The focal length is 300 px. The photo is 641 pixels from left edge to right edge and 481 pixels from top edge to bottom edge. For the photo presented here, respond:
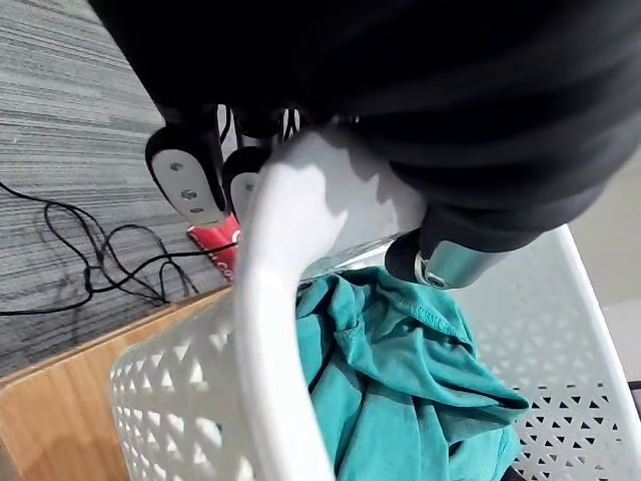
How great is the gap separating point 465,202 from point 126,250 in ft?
2.356

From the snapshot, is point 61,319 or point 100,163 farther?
point 100,163

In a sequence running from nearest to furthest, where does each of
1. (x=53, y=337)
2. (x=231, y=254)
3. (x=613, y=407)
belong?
(x=613, y=407) → (x=53, y=337) → (x=231, y=254)

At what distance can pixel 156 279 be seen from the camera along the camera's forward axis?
66.1 cm

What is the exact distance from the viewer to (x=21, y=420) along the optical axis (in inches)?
5.81

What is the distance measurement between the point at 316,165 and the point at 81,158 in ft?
2.461

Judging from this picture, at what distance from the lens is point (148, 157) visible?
0.084 meters

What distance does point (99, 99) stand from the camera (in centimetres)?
66.7

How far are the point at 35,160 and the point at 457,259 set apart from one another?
742mm

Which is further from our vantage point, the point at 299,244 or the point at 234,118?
the point at 234,118

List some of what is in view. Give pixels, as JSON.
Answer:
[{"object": "teal garment", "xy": [400, 381]}]

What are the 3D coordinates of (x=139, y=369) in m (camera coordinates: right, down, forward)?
(-0.072, 0.045, 0.116)

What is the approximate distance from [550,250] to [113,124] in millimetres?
838

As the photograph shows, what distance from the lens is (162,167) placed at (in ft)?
0.285

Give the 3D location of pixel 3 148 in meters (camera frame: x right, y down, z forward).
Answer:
(-0.549, -0.175, 0.505)

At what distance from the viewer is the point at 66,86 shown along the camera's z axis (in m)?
0.618

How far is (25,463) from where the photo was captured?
0.143 metres

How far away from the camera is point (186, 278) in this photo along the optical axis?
0.721m
